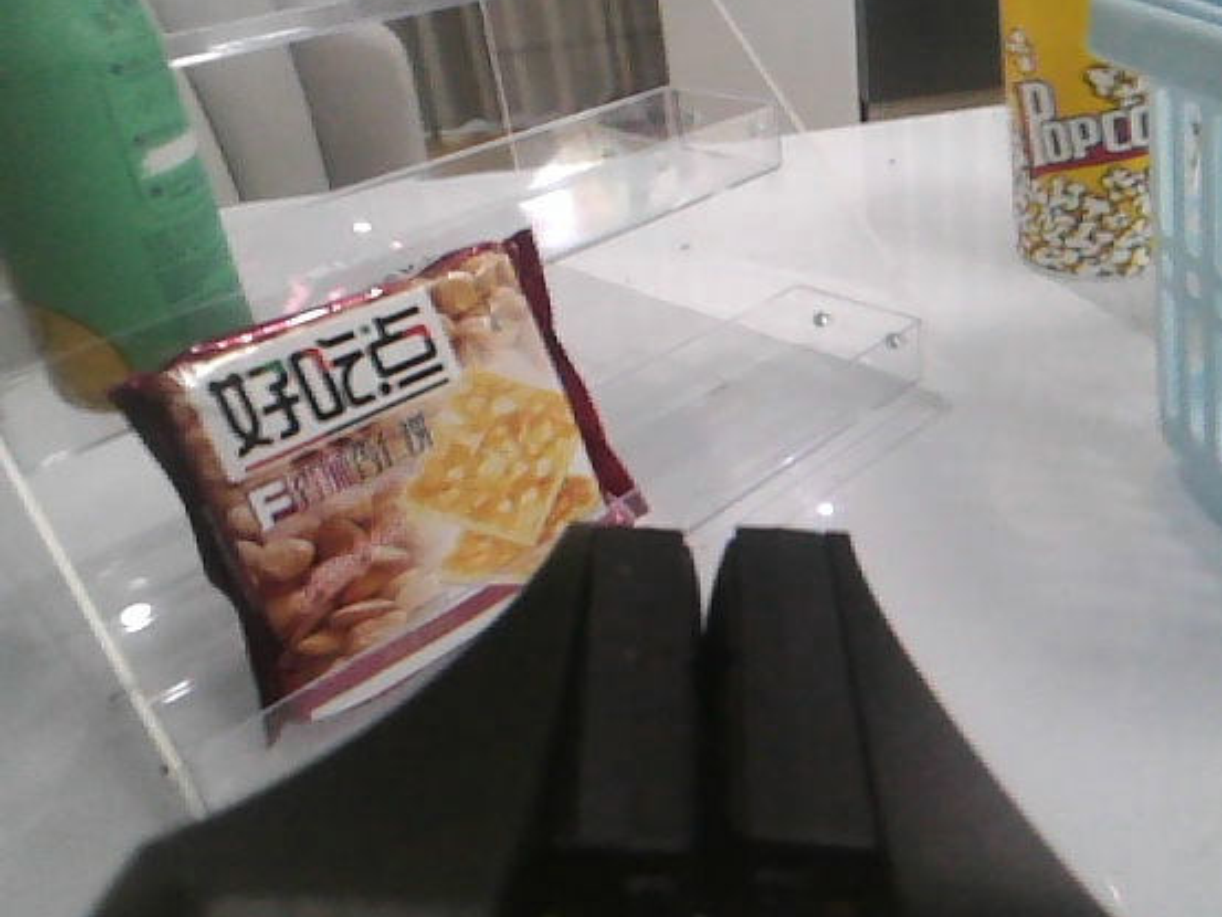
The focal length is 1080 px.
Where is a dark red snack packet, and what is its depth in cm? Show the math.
Position in the image: (378, 476)
Endpoints: (203, 561), (583, 382)
Size in the image = √((583 − 203)² + (561 − 382)²) = 420 px
True size ≈ 13.7 cm
Distance from the camera = focal length × true size ÷ size in the image = 1080 × 13.7 ÷ 420 = 35.2 cm
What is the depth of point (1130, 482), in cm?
42.7
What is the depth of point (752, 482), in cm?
45.5
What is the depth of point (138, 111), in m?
0.324
